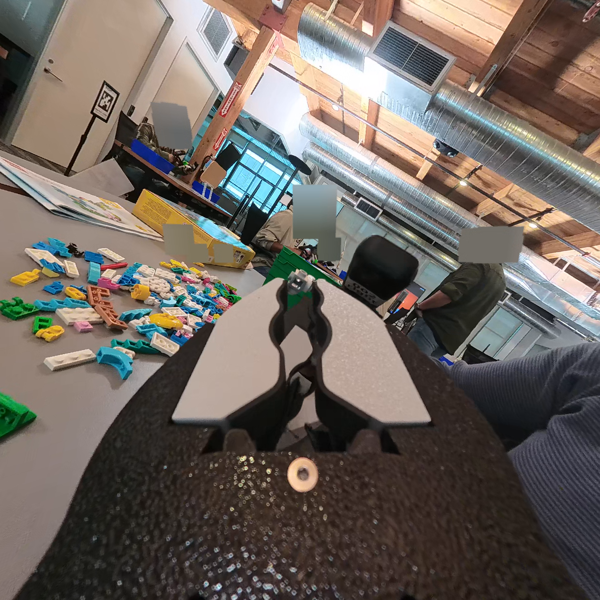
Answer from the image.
the spot at pixel (182, 411) depth estimate: 0.06 m.
the spot at pixel (439, 62) depth estimate: 2.14 m.
the spot at pixel (110, 134) depth estimate: 3.49 m.
the spot at pixel (216, 208) depth estimate: 2.70 m.
the spot at pixel (53, 87) depth estimate: 2.79 m.
